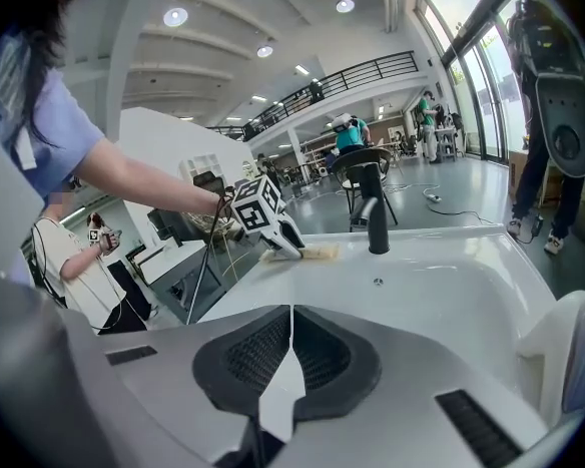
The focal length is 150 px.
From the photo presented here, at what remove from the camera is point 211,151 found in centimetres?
376.8

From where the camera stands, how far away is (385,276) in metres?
0.256

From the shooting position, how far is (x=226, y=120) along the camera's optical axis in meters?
5.565

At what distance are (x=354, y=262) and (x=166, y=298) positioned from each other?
3.134 feet

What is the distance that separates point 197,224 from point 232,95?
6.825 m

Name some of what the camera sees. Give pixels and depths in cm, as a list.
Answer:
- packet (316, 251): 36.3 cm

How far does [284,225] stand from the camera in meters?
0.363

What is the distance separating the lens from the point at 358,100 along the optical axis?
381.8 cm

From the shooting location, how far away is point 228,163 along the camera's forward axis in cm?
425.6

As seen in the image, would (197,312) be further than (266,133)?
No

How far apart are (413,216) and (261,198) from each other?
1.528 meters

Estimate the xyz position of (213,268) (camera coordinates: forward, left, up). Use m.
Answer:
(0.929, 0.521, -0.228)

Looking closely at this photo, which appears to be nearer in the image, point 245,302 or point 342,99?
point 245,302

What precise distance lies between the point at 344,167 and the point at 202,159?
12.817 ft

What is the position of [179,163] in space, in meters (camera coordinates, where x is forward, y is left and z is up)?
(2.955, 2.715, 1.681)

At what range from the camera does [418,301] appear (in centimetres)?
18.6

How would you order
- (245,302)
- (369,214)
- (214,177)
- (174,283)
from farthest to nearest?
(214,177) → (174,283) → (245,302) → (369,214)

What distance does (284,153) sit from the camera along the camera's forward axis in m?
6.048
